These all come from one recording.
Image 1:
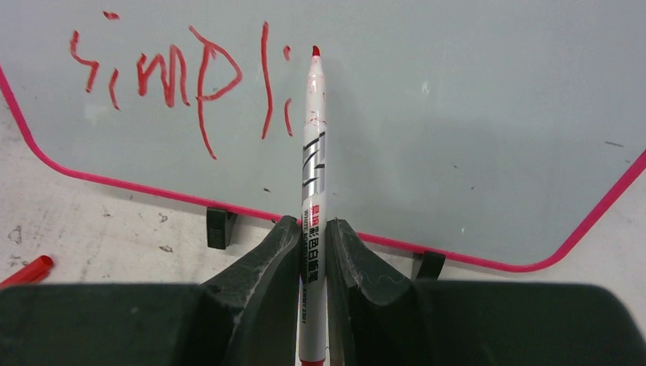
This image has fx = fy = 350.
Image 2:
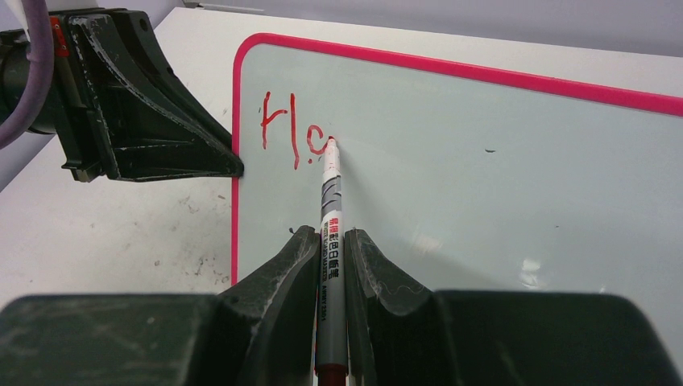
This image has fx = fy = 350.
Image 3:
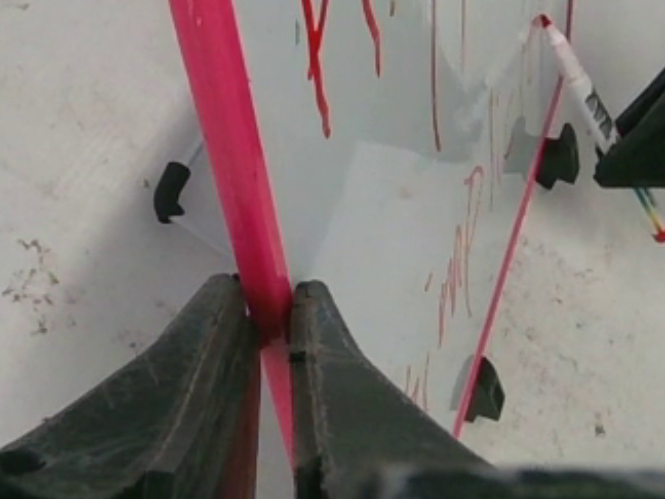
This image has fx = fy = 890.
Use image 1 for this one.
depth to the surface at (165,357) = 3 cm.
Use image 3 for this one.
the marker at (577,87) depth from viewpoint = 40 cm.
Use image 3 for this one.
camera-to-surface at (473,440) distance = 40 cm.
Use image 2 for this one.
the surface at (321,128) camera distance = 20 cm.
